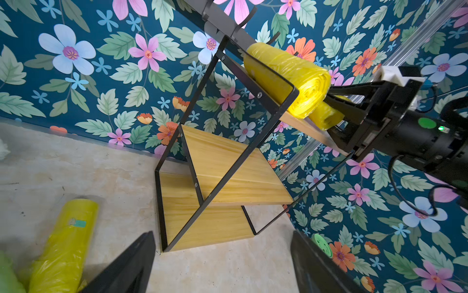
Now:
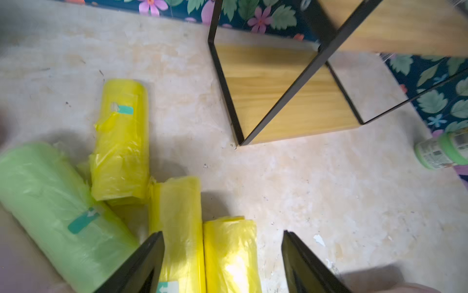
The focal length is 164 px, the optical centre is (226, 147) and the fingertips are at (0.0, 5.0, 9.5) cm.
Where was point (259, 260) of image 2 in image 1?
out of view
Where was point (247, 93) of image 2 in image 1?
[176, 210]
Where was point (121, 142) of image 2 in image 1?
[69, 250]
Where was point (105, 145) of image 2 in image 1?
[55, 252]
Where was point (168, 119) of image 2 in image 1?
[109, 228]
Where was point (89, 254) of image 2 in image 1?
out of view
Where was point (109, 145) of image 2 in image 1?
[59, 253]
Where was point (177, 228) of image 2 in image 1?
out of view
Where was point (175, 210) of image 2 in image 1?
out of view
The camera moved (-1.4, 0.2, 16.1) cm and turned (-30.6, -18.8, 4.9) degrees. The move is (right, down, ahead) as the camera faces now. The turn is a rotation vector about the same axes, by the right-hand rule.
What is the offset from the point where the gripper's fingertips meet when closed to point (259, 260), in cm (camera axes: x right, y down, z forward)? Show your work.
Same point in image 1: out of view, so can't triangulate
Estimated depth ≈ 20.3 cm
Right of the camera ≈ 4.2 cm
Down from the camera ≈ 13.1 cm
Offset = (right, down, depth) − fingertips = (4.2, 13.1, 20.3) − (0.0, 5.0, 9.5) = (4.2, 8.1, 10.8) cm
Is that point where the fingertips would close? no
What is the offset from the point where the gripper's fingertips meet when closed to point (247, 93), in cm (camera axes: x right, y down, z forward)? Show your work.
Same point in image 1: (176, 210)
Lens distortion: small, but non-square pixels can throw off triangulation
Estimated depth ≈ 28.5 cm
Right of the camera ≈ 3.7 cm
Down from the camera ≈ -8.8 cm
Offset = (right, down, depth) − fingertips = (3.7, -8.8, 28.5) − (0.0, 5.0, 9.5) = (3.7, -13.8, 19.0) cm
Is that point where the fingertips would close? no
